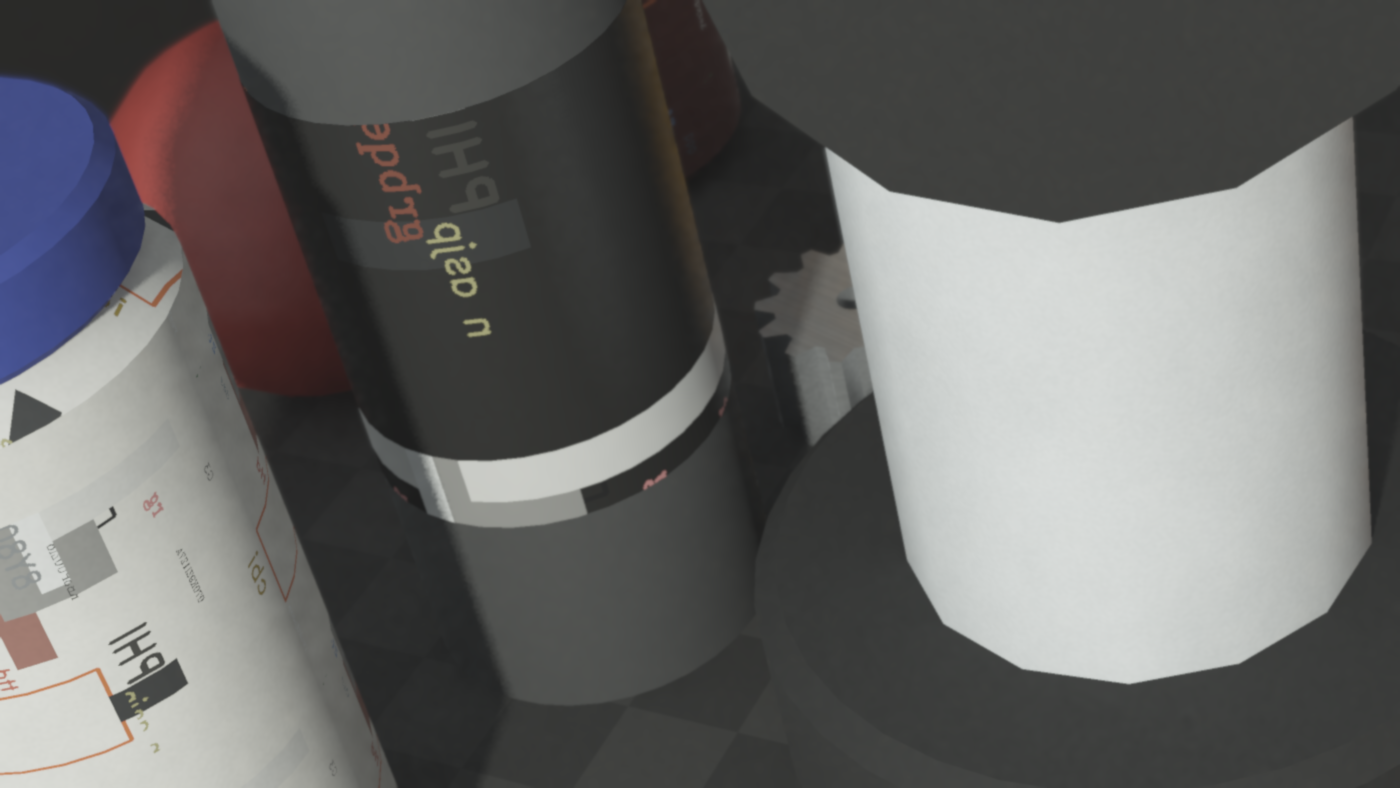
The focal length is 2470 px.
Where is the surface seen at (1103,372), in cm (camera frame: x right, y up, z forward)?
(5.0, 0.3, 30.8)

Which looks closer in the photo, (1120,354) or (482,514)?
(1120,354)

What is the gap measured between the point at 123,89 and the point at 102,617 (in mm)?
768

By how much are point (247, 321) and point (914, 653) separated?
0.16 metres

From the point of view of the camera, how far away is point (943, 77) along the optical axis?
0.26 m

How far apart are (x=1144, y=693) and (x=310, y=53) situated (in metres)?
0.14

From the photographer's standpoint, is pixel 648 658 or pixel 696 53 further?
pixel 696 53

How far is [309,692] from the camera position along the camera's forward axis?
33.9 centimetres

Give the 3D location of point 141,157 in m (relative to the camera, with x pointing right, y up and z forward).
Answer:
(-0.103, 0.044, 0.455)

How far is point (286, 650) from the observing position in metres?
0.33

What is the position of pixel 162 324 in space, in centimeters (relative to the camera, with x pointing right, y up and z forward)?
(-6.6, 0.9, 30.2)

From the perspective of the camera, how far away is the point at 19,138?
11.97 inches

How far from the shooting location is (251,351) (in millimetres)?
460

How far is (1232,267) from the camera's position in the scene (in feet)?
0.99

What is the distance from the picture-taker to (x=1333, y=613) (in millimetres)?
344

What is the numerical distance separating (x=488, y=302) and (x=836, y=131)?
0.10 metres

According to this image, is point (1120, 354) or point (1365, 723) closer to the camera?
point (1120, 354)

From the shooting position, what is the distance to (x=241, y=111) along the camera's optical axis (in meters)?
0.45

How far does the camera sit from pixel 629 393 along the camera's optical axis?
37.7cm

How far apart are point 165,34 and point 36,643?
789 millimetres

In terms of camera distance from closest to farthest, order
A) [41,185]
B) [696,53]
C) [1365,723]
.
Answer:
[41,185]
[1365,723]
[696,53]

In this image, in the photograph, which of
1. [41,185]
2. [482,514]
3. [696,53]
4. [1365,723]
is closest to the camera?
[41,185]

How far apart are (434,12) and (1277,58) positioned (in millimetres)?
119
